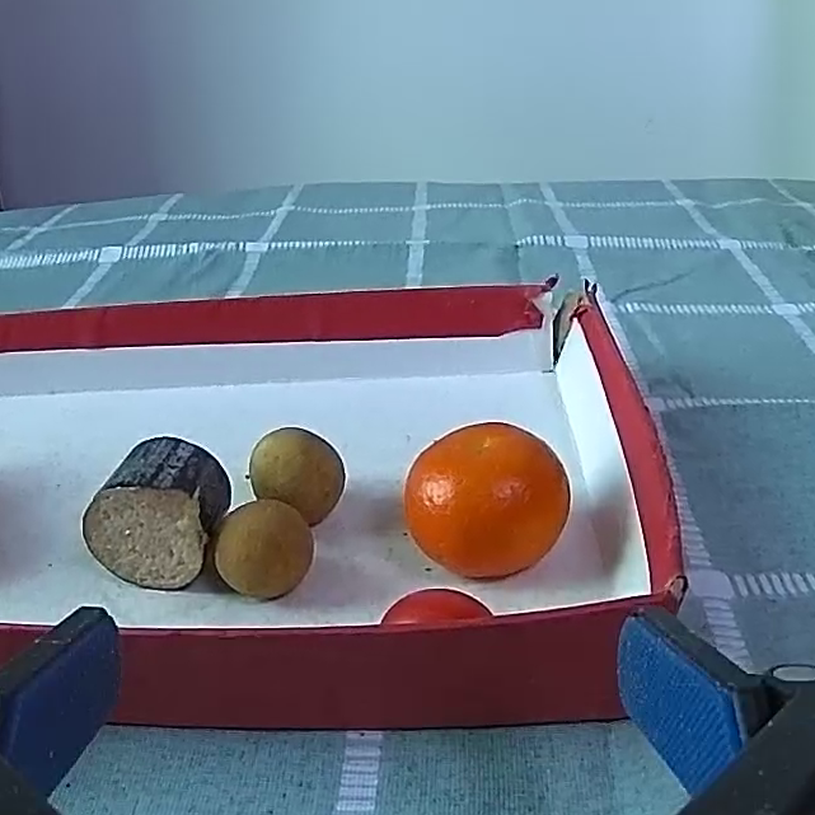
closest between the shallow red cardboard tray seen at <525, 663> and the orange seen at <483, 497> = the shallow red cardboard tray
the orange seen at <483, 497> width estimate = 44mm
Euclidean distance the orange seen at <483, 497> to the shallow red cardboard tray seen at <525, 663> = 61mm
